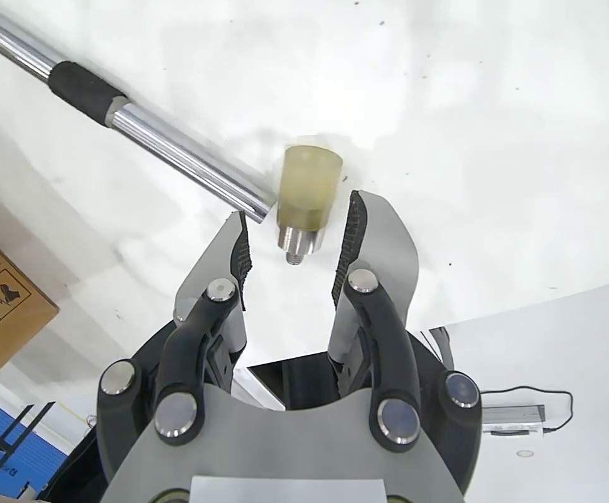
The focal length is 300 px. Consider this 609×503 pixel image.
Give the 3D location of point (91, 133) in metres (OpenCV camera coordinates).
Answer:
(-0.121, -0.065, 0.157)

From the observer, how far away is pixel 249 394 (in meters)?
0.979

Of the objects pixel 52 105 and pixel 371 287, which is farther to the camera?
pixel 52 105

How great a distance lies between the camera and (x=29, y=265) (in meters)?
0.262

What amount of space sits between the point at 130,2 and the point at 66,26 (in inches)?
1.61

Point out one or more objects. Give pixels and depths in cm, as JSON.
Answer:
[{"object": "short stud", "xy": [305, 196], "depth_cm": 12.5}]

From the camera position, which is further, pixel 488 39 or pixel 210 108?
pixel 210 108

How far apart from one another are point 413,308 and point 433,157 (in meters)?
0.093

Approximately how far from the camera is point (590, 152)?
109mm

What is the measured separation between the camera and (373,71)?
10.9 centimetres

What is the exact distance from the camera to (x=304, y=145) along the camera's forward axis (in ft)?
0.440

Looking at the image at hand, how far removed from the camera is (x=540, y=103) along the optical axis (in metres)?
0.103

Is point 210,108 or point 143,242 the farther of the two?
point 143,242

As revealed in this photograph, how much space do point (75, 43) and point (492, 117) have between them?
19.2cm

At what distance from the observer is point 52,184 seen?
0.190m

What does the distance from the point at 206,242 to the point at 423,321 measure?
0.142 m

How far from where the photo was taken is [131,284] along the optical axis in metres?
0.237

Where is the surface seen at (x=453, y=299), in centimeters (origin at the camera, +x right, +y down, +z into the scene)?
(8.1, 2.7, 17.1)
